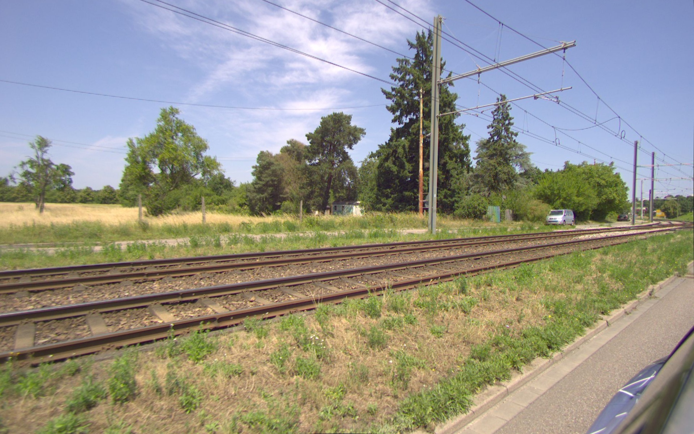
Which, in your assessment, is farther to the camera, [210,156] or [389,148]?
[389,148]

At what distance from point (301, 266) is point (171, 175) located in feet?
104

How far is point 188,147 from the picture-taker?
3383cm

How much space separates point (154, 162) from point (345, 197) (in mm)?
26634

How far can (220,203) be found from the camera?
77.9m

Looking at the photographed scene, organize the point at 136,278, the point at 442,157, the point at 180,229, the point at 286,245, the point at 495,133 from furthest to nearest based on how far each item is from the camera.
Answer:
the point at 495,133 → the point at 442,157 → the point at 180,229 → the point at 286,245 → the point at 136,278

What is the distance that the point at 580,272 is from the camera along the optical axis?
6.95m

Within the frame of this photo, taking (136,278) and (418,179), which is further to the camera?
(418,179)

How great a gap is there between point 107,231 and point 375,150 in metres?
29.6

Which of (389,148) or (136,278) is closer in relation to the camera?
(136,278)

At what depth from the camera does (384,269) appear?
27.8 ft

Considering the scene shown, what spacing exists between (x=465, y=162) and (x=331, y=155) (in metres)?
17.3

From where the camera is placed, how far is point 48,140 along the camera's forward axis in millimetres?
33208

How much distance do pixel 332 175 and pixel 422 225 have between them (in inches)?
1055

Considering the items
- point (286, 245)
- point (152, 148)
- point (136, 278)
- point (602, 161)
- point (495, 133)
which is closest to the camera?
point (136, 278)

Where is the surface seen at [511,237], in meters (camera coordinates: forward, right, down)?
(19.53, 9.18, 1.31)

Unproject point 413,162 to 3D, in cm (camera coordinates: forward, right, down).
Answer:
(3994, 791, -542)

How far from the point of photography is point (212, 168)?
120 ft

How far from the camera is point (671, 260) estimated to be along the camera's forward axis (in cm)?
984

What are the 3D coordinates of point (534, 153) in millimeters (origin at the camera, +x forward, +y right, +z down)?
(67693, 36155, -10820)

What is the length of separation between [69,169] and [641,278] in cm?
5393

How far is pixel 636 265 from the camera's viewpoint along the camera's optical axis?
838cm

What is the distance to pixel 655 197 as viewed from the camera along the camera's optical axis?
65524 millimetres
